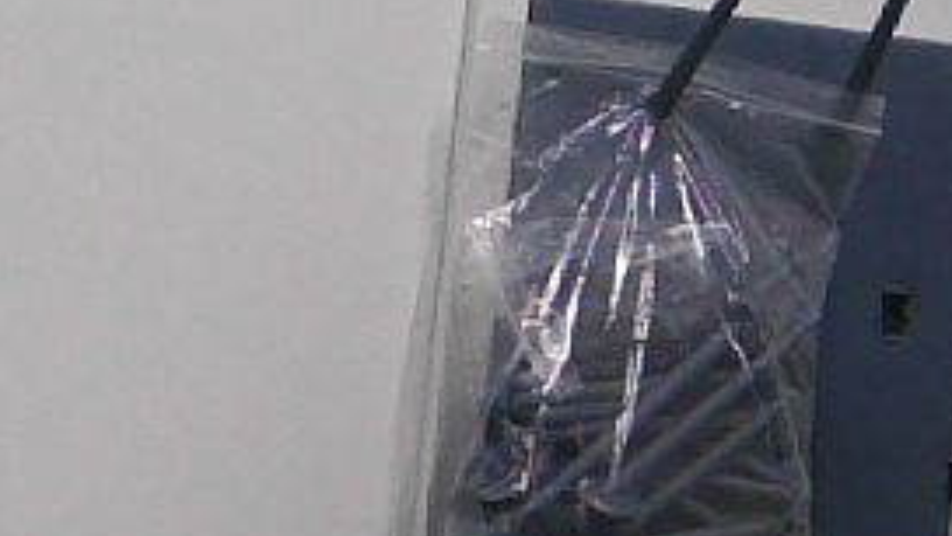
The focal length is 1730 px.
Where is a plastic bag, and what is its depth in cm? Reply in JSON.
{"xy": [659, 257], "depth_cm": 77.4}
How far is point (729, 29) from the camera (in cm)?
81.1
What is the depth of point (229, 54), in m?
0.780
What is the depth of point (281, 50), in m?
0.785
